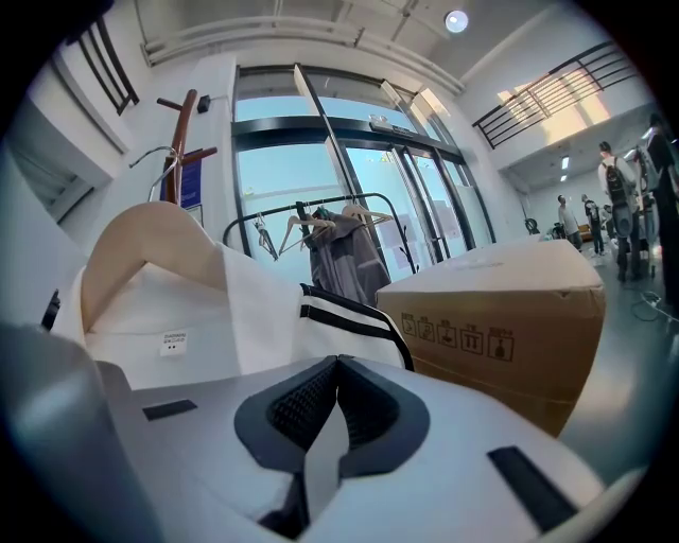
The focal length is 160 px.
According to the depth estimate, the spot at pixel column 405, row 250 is 99 centimeters from the camera.
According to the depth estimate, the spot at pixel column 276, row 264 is 106 centimeters from the camera.
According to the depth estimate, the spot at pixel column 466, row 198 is 204 centimeters from the camera.
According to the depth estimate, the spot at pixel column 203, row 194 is 69 centimeters from the camera.
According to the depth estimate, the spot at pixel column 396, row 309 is 29 centimeters from the camera.
